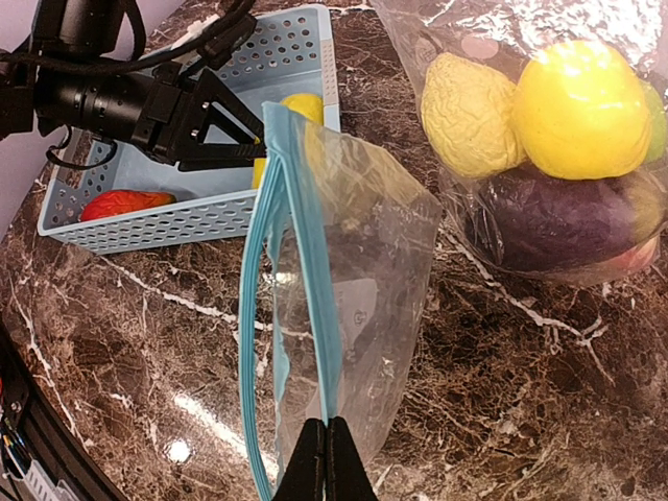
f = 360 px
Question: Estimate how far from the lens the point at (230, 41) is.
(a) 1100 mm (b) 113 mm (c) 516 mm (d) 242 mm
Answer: (d)

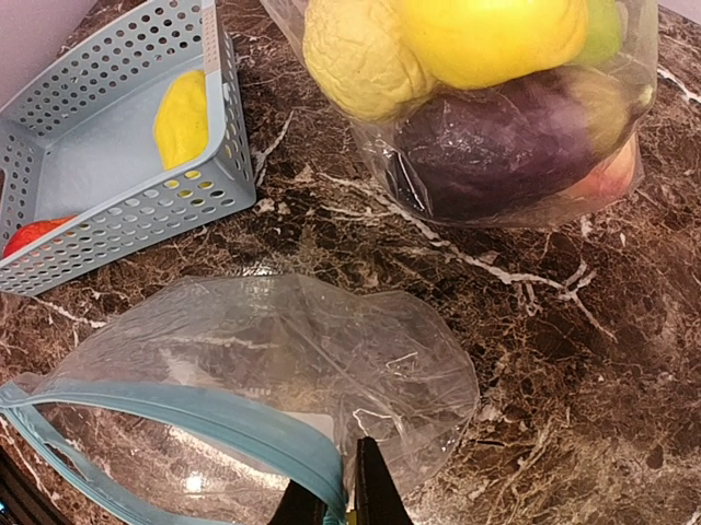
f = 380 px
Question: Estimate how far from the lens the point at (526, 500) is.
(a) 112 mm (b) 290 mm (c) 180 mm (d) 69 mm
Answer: (c)

